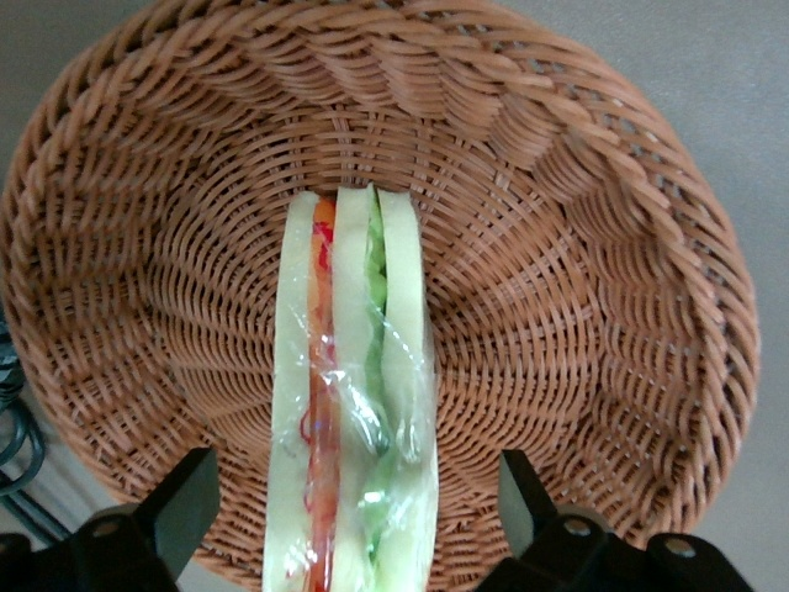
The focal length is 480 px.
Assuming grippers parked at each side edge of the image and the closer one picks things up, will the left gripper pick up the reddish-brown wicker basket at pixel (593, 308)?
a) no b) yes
a)
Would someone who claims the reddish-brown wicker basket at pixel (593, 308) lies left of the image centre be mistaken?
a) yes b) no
a)
